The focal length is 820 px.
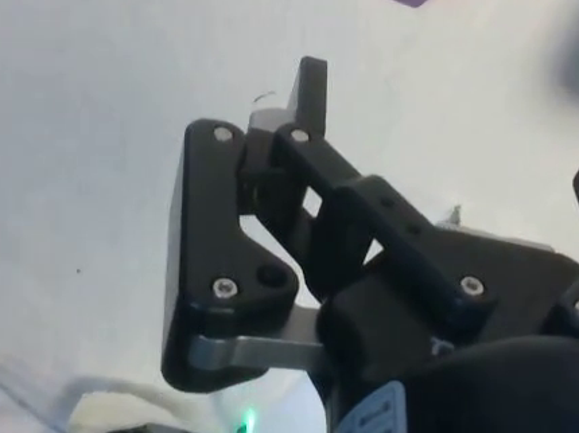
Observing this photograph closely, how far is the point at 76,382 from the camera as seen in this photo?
2.340 feet

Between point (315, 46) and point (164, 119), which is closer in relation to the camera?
point (315, 46)

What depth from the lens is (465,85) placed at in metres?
0.495

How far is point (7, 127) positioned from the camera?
539 mm

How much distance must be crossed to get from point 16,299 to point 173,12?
0.938 feet

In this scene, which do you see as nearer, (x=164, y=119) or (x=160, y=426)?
(x=164, y=119)

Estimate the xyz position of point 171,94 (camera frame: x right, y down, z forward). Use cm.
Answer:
(-7.2, -7.5, 51.3)

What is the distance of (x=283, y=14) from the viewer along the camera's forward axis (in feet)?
1.548

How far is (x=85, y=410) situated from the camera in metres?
0.696

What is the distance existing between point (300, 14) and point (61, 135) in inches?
7.06

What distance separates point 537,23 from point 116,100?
25.7cm

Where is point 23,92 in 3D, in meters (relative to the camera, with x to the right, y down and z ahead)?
(-0.163, -0.076, 0.520)

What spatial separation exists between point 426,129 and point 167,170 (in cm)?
17.3

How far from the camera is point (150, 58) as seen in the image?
1.633 ft

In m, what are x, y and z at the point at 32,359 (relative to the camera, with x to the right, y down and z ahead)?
(-0.212, 0.119, 0.695)

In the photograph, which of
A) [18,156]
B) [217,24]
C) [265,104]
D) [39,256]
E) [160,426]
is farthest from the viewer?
[160,426]

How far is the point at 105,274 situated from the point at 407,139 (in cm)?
25.4

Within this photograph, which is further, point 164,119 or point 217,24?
point 164,119

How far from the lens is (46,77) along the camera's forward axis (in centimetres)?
51.1

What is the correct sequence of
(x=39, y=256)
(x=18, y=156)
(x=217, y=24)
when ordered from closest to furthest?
(x=217, y=24), (x=18, y=156), (x=39, y=256)

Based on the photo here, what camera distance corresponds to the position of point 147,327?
0.661m

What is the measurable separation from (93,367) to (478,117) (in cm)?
38.9

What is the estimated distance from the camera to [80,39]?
49.3cm
